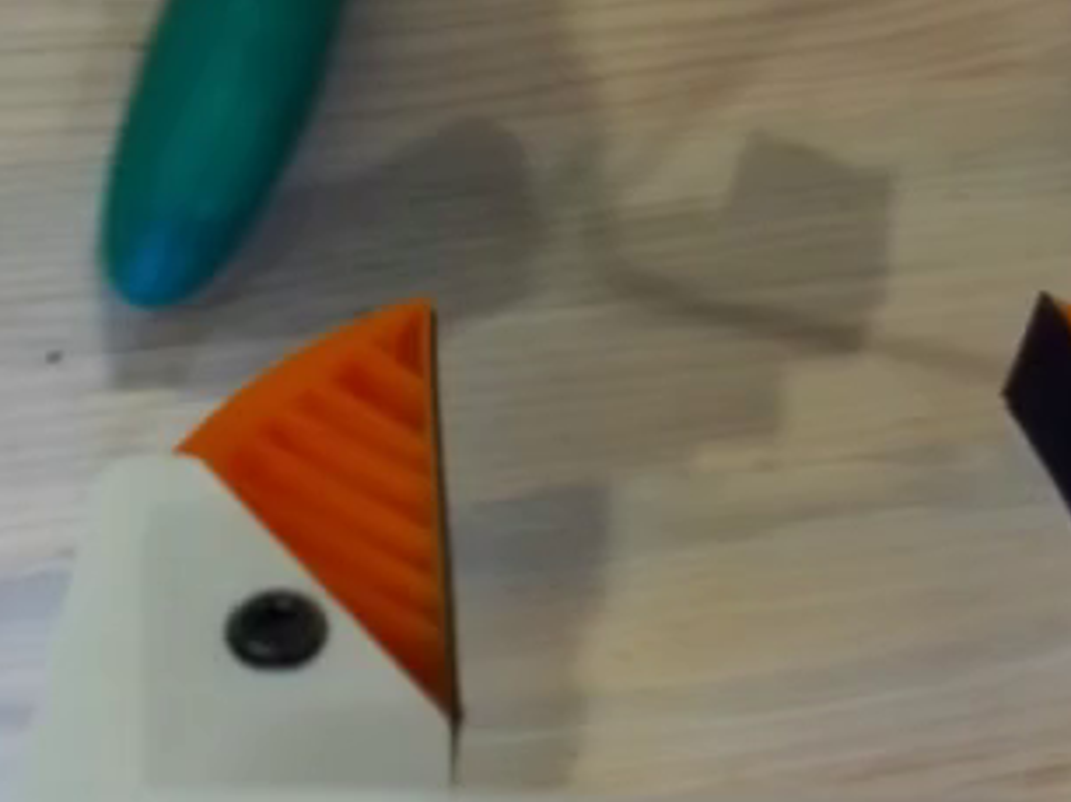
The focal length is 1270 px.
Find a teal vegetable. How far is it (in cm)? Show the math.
Pixel: (222, 92)
Edges: (141, 66), (307, 122)
Size in pixels = √((307 - 141)² + (122 - 66)²) = 175 px
True size ≈ 3.2 cm
Depth = focal length × true size / size in pixels = 1270 × 3.2 / 175 = 23.2 cm
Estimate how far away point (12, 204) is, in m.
0.26
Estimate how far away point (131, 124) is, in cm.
24.0
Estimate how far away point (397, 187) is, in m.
0.27
